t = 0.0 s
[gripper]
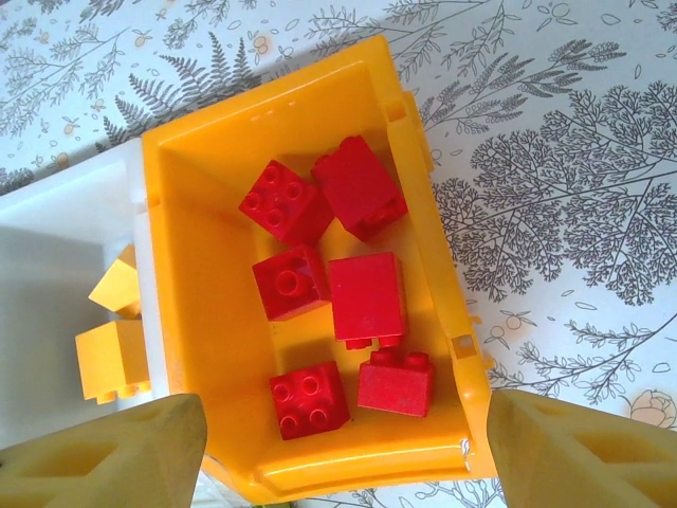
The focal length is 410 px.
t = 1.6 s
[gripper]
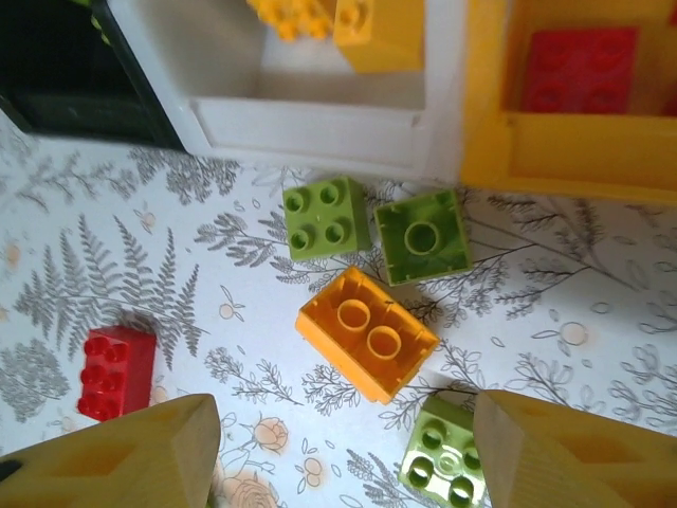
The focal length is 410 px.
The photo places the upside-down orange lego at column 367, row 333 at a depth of 163 mm.
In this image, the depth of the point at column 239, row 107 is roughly 161 mm.
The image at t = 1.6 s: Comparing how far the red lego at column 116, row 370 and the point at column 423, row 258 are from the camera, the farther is the red lego at column 116, row 370.
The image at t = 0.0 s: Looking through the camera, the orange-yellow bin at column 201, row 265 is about 194 mm away.
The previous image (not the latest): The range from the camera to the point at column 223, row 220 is 221 mm.
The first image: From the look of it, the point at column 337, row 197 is 204 mm from the camera.
